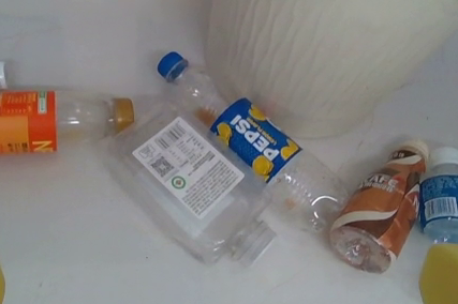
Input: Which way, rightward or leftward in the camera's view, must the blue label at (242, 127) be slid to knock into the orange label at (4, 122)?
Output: Leftward.
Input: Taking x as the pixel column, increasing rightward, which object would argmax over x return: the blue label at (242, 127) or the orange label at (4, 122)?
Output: The blue label.
